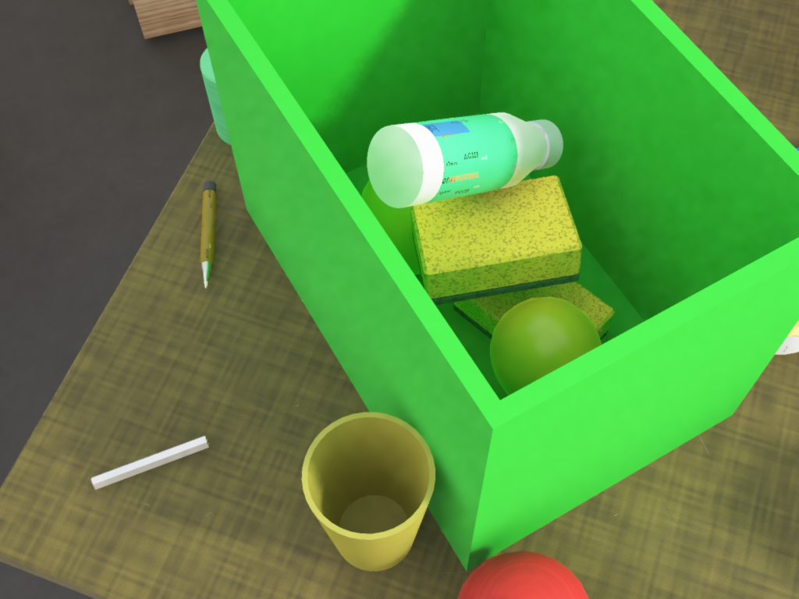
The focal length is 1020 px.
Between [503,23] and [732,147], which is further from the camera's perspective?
[503,23]

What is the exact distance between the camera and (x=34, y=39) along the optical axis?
6.475 ft

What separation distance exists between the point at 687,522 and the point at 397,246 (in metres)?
0.24

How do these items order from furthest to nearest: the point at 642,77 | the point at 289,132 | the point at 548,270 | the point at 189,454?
the point at 189,454
the point at 548,270
the point at 642,77
the point at 289,132

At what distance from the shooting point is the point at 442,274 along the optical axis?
582 mm

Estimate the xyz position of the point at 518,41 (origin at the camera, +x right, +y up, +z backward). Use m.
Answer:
(0.077, 0.168, -0.663)

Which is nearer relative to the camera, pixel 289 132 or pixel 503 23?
pixel 289 132

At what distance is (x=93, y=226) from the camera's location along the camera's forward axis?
1.76m

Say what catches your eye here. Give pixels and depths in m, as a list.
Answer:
- pen (207, 229): 0.714 m

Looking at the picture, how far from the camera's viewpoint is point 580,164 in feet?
2.18

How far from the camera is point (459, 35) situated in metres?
0.69

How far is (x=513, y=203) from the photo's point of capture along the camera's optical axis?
60.5 centimetres

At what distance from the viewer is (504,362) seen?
1.921ft

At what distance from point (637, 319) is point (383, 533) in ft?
0.85

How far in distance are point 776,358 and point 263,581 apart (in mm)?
360

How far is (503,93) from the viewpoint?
2.356ft

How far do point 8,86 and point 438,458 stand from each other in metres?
1.65

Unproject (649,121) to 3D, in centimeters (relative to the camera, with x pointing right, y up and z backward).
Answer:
(13.9, 9.9, -56.6)
